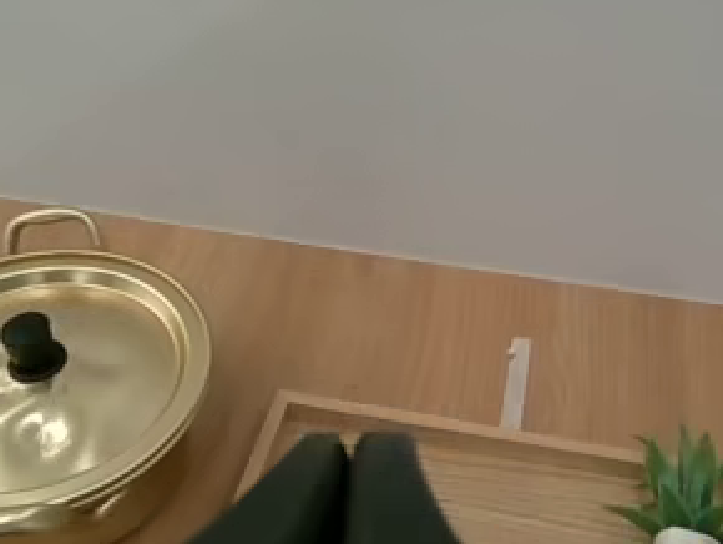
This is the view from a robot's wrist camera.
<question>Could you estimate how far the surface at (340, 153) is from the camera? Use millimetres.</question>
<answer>Along the camera's viewing axis, the surface at (340, 153) is 616 millimetres out.</answer>
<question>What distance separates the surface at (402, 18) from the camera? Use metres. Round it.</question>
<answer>The distance between the lens and the surface at (402, 18) is 0.54 metres.</answer>
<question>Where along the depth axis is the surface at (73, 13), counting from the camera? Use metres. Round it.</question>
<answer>The surface at (73, 13) has a depth from the camera of 0.59 metres.</answer>
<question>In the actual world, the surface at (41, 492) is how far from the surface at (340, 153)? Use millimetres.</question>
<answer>The Euclidean distance from the surface at (41, 492) to the surface at (340, 153) measures 275 millimetres.</answer>
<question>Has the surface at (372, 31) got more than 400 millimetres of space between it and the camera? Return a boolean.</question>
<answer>true</answer>
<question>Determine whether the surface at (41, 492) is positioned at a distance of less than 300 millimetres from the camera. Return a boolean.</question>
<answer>false</answer>
